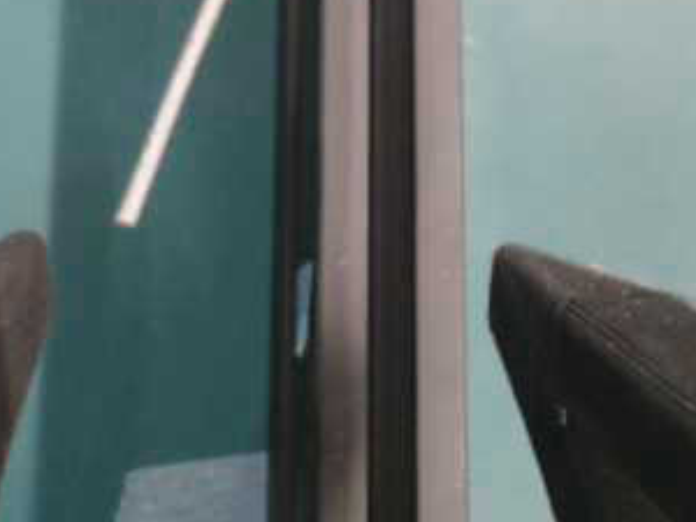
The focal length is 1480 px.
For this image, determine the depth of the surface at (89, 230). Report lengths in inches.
8.1
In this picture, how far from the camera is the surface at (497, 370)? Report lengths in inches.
8.7
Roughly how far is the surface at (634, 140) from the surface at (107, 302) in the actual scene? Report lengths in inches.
3.6
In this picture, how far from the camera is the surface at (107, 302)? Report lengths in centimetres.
20.6
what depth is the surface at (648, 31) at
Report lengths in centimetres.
24.8
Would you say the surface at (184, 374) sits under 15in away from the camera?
yes
